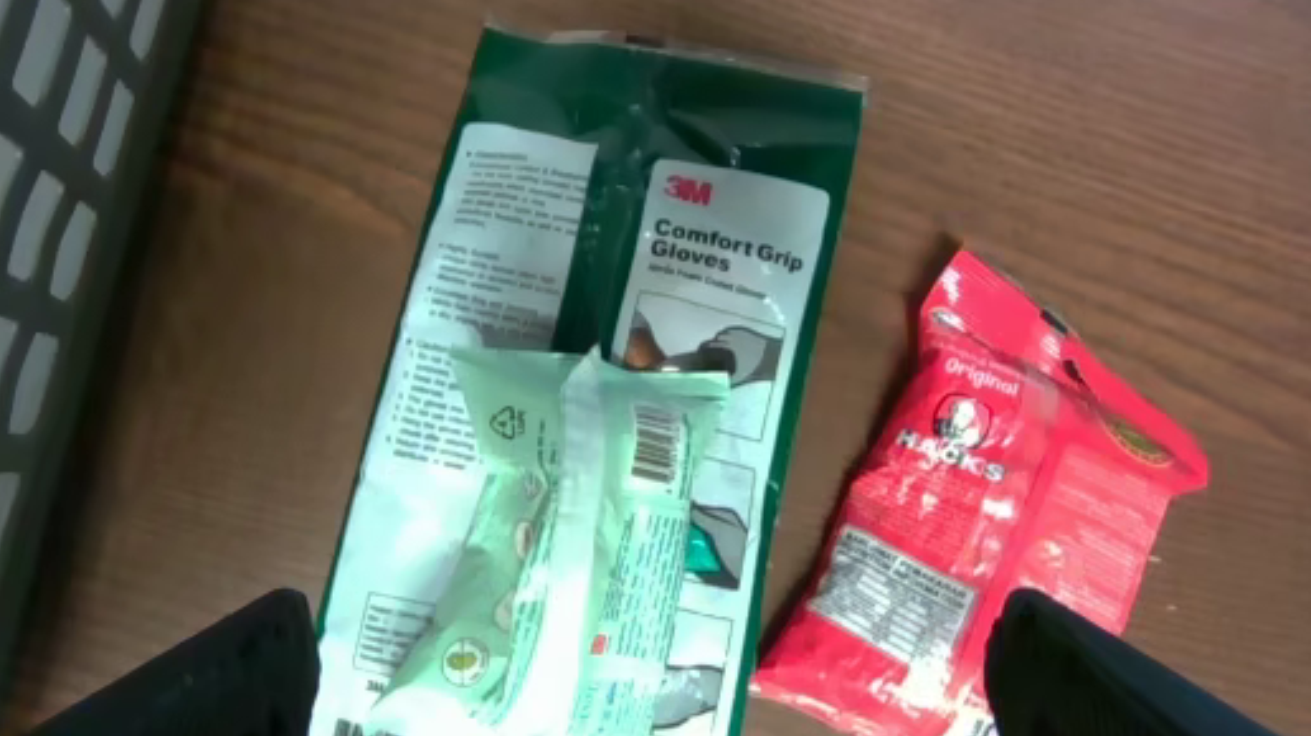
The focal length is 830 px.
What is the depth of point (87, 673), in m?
0.247
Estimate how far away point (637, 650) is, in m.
0.231
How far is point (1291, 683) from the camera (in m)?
0.299
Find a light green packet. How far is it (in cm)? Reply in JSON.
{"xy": [533, 668], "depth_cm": 21.6}
